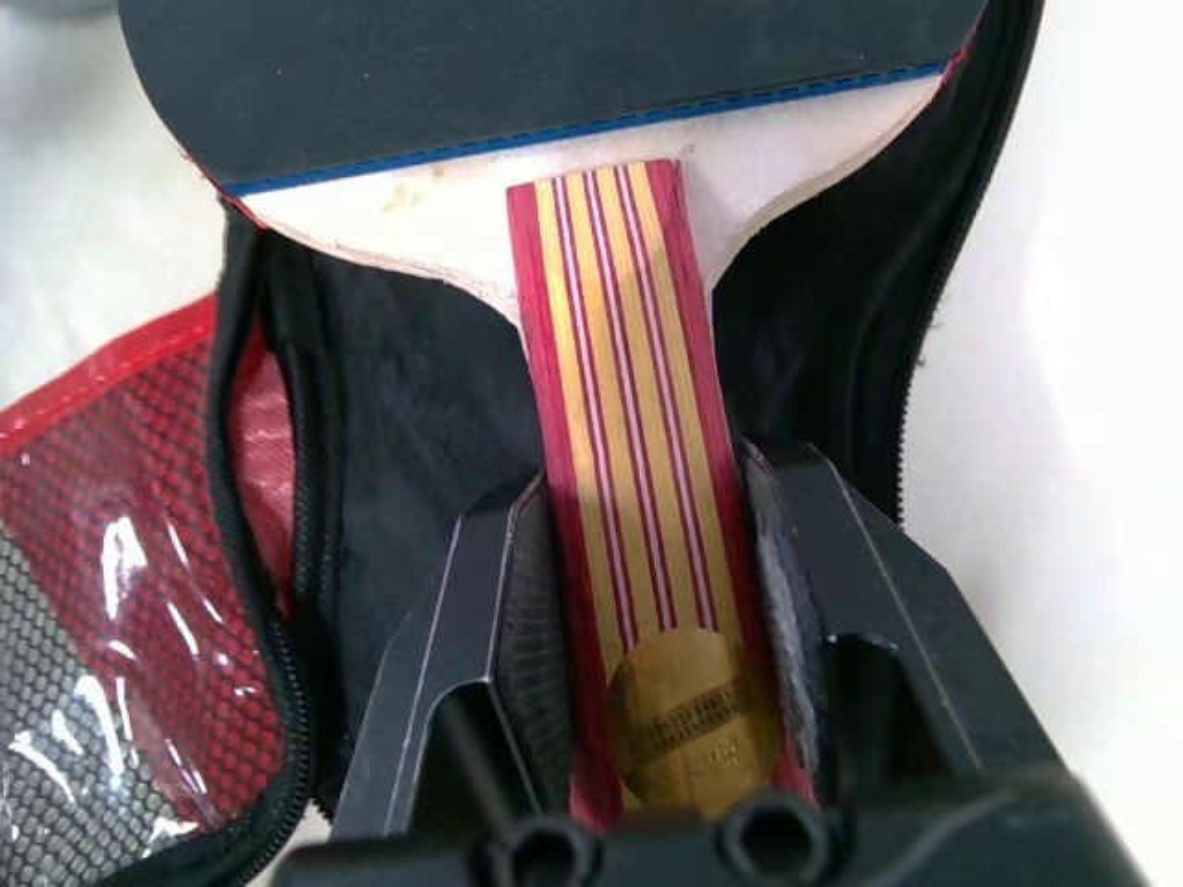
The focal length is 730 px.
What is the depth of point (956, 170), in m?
0.137
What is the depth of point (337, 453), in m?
0.153
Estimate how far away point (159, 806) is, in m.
0.147
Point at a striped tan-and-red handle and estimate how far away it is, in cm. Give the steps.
Position in the image: (638, 536)
Edges: (555, 506), (736, 480)
Size in pixels = sqrt((736 - 555)**2 + (506 - 480)**2) = 183 px
Actual size ~ 2.2 cm
Distance from the camera = focal length * actual size / size in pixels = 730 * 2.2 / 183 = 8.8 cm
